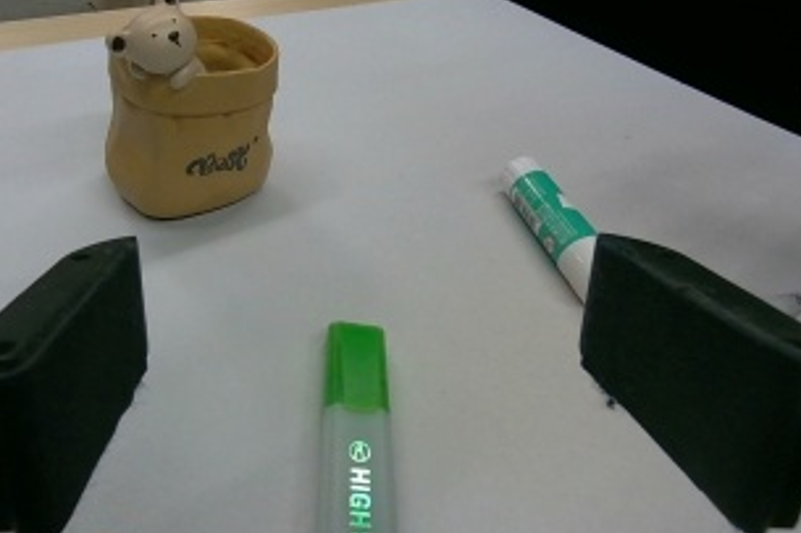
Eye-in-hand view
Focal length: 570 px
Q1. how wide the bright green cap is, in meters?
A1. 0.021 m.

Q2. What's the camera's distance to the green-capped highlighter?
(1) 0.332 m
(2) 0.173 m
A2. 2

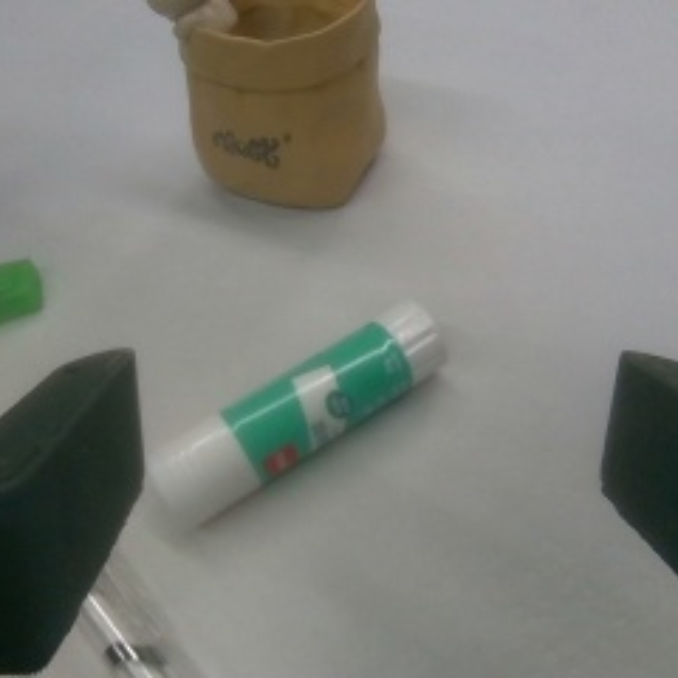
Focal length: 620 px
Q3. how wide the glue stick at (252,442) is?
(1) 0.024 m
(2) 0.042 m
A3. 1

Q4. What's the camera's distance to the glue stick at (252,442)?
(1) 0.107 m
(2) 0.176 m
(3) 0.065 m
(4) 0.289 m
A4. 2

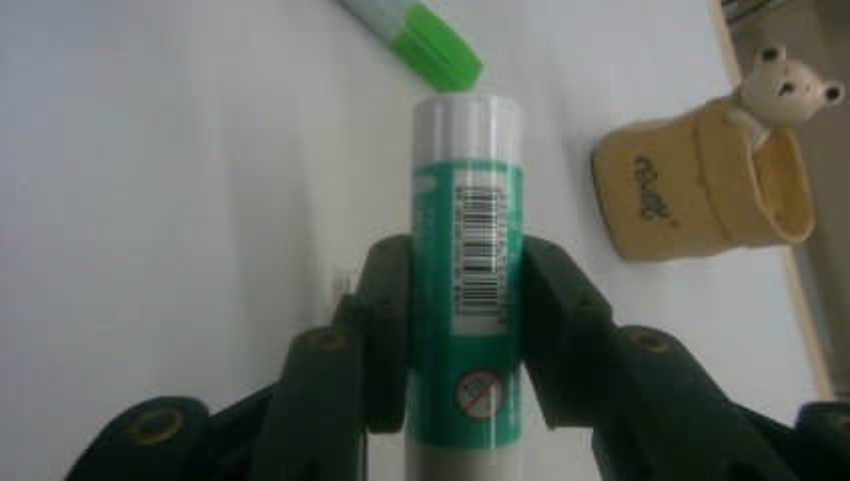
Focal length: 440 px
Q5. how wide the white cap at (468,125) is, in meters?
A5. 0.012 m.

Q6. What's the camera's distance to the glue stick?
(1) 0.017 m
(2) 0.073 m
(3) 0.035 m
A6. 2

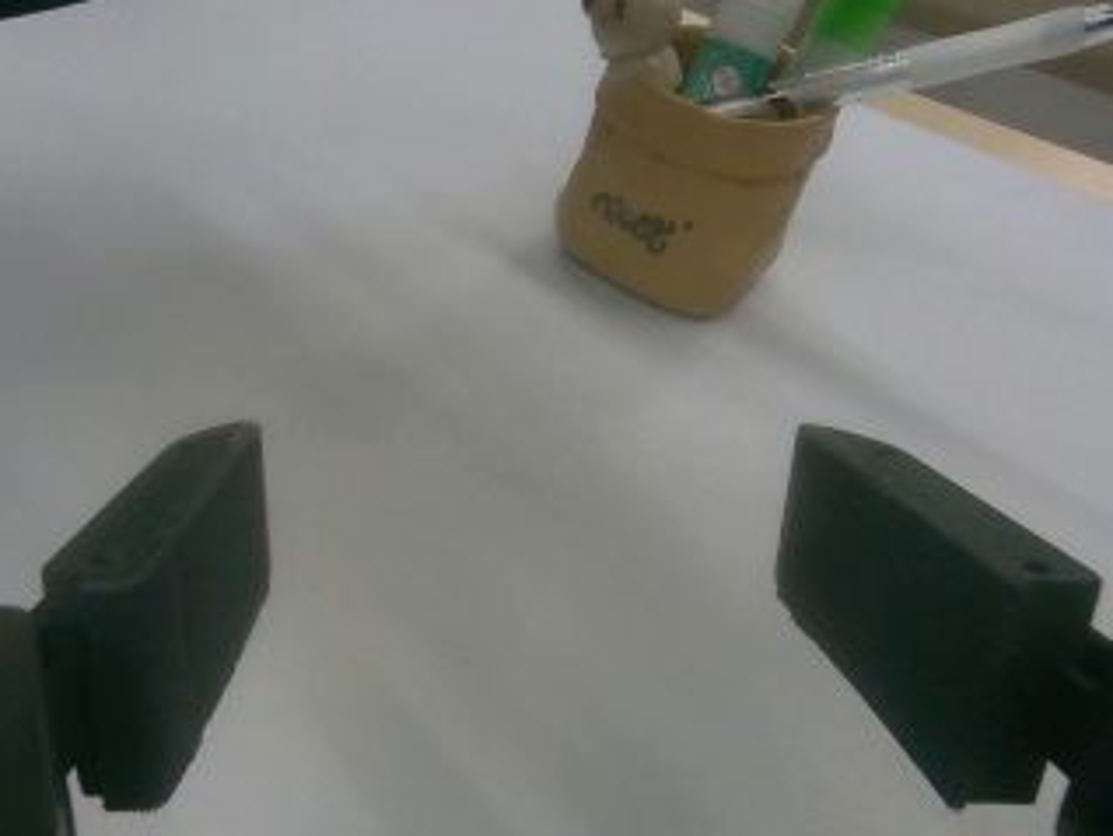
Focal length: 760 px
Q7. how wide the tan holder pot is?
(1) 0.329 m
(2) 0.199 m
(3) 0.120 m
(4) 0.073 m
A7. 4

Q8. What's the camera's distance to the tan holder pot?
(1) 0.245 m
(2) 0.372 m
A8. 1

